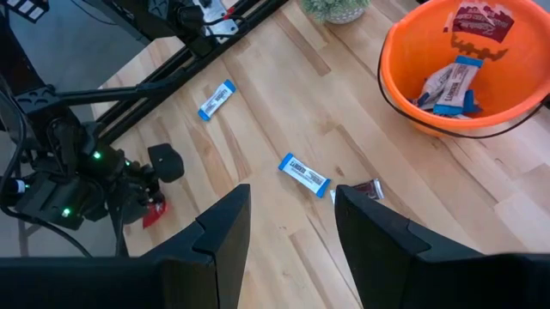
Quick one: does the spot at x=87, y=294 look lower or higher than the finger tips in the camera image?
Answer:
lower
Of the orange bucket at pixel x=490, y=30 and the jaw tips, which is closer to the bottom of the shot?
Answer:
the jaw tips
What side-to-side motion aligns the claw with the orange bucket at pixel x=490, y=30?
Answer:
right 25.8 cm
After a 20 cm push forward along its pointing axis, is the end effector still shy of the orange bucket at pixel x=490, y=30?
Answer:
yep
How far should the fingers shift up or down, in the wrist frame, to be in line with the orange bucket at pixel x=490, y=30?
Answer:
up 7.7 cm
